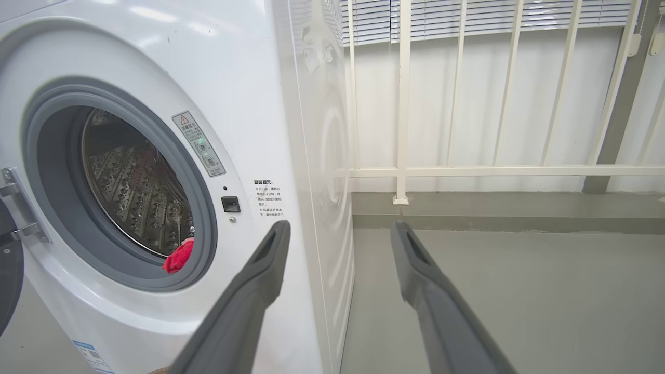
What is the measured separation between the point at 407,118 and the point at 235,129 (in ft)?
2.742

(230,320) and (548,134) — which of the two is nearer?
(230,320)

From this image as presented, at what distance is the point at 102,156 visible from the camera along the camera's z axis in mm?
521

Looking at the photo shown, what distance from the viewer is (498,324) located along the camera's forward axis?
2.015ft

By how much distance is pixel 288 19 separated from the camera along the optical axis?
251mm

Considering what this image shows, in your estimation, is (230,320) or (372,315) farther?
(372,315)

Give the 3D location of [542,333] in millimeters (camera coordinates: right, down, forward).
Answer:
(502, 351, 578)

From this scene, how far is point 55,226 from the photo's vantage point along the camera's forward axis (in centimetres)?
40.7

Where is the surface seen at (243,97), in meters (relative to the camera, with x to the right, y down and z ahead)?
(-0.090, -0.090, 0.255)

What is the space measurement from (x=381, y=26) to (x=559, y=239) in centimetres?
100.6

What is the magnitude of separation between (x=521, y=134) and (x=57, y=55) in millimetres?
1292

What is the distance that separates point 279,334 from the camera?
377mm

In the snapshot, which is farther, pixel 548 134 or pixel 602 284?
pixel 548 134

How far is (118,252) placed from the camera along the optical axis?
460mm

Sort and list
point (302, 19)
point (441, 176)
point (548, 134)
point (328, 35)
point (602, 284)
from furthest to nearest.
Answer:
point (441, 176)
point (548, 134)
point (602, 284)
point (328, 35)
point (302, 19)

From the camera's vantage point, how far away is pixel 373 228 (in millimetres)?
1042

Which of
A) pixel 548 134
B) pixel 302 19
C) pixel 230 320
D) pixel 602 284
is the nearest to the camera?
pixel 230 320

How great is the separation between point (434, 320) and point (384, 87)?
103.6cm

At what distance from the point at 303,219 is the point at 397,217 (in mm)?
795

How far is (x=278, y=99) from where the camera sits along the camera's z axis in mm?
250

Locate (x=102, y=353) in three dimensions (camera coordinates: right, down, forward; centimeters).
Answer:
(-49.0, 35.8, 50.8)

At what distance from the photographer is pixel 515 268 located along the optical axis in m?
0.786

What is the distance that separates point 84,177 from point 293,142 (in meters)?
0.450
